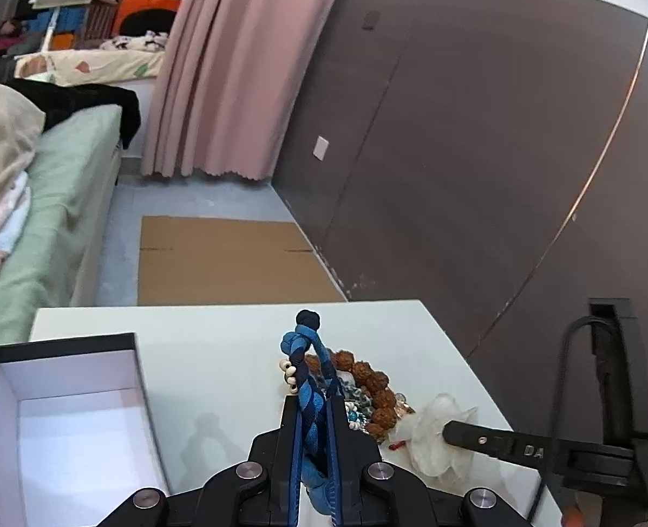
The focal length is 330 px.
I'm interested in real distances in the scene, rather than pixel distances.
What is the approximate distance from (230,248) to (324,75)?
3.022 ft

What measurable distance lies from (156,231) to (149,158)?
468mm

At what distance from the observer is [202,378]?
23.3 centimetres

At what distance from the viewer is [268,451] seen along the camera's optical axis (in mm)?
83

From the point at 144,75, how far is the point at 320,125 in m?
0.868

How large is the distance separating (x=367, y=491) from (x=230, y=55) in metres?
1.630

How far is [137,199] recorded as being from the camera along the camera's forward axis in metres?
1.295

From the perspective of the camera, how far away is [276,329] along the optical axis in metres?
0.308

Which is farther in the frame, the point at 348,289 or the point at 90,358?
the point at 348,289

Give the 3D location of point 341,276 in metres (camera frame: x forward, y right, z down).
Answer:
(1.209, 0.065, 0.047)

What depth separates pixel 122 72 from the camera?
1.151 m

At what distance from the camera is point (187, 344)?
0.840 feet

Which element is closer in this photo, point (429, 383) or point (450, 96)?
point (429, 383)

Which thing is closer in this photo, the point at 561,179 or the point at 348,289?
the point at 561,179

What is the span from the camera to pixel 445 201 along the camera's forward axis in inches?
32.41

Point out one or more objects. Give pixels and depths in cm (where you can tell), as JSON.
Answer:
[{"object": "dark wall", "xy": [526, 159], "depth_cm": 61.8}, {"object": "white table", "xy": [212, 332], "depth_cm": 27.6}, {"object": "blue braided cord bracelet", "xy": [309, 376]}]

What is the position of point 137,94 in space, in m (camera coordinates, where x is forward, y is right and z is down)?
(1.229, -0.832, -0.824)

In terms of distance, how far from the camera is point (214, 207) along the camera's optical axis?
4.689 feet
